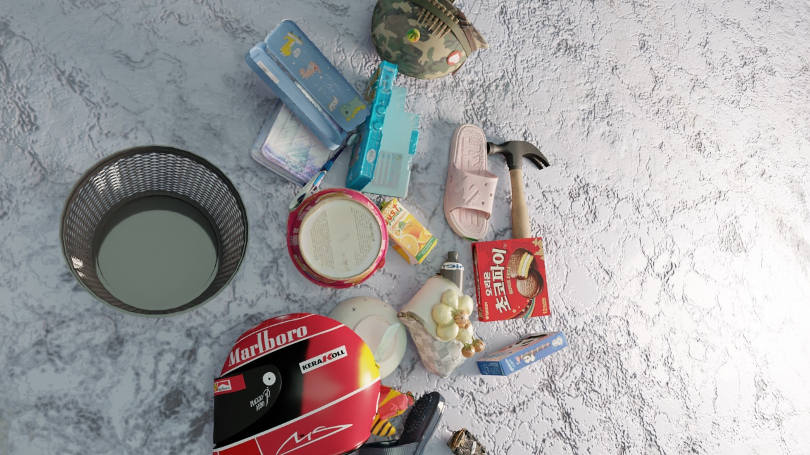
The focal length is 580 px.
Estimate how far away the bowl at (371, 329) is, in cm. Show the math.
Edge pixels: (341, 301), (396, 367)
Physical size ≈ 14.8 cm
Size in the image = √((396 - 341)² + (367 - 301)²) = 86 px
Depth = focal length × physical size / size in the image = 580 × 14.8 / 86 = 99.8 cm
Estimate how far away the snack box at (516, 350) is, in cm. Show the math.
Edge pixels: (480, 372), (563, 333)
Physical size ≈ 17.5 cm
Size in the image = √((563 - 480)² + (372 - 333)²) = 92 px
Depth = focal length × physical size / size in the image = 580 × 17.5 / 92 = 110.3 cm
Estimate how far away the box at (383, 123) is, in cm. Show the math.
Edge pixels: (396, 64), (369, 193)
Physical size ≈ 24.2 cm
Size in the image = √((396 - 369)² + (193 - 64)²) = 132 px
Depth = focal length × physical size / size in the image = 580 × 24.2 / 132 = 106.3 cm
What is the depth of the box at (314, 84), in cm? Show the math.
Edge pixels: (267, 36), (354, 130)
Physical size ≈ 21.4 cm
Size in the image = √((354 - 267)² + (130 - 36)²) = 128 px
Depth = focal length × physical size / size in the image = 580 × 21.4 / 128 = 97.0 cm
